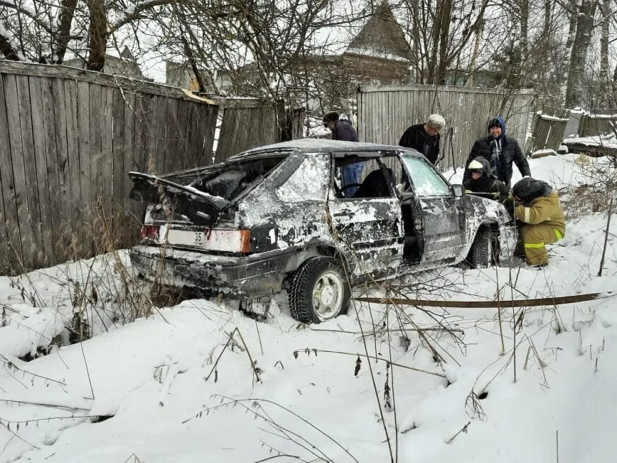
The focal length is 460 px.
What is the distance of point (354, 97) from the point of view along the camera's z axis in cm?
809

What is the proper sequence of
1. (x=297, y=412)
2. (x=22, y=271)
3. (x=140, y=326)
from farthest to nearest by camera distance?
(x=22, y=271)
(x=140, y=326)
(x=297, y=412)

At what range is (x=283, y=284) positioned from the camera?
3.58m

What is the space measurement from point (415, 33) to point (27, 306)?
36.9 feet

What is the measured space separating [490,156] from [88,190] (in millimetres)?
5591

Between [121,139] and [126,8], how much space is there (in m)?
2.08

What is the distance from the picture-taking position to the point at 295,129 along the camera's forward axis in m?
7.35

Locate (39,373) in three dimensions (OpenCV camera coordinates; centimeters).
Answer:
(-155, 82, 261)

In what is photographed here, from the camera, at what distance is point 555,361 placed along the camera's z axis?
2.57 m

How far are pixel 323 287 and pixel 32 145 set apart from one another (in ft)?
10.7

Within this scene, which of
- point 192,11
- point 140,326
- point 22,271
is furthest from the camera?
point 192,11

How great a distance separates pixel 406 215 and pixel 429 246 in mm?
372

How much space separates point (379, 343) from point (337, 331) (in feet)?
0.98

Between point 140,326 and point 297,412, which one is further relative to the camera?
point 140,326

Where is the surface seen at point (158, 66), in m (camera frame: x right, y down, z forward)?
(-2.71, -2.99, 8.27)

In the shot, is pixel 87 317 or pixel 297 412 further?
pixel 87 317

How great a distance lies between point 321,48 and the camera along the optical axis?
771cm

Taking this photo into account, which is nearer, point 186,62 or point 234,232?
point 234,232

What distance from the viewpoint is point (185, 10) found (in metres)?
5.75

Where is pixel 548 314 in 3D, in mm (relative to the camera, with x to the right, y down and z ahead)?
(1691, 587, 3308)

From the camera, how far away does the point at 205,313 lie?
3214 mm

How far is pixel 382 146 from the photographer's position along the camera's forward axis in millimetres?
4347

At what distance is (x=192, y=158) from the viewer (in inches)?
245
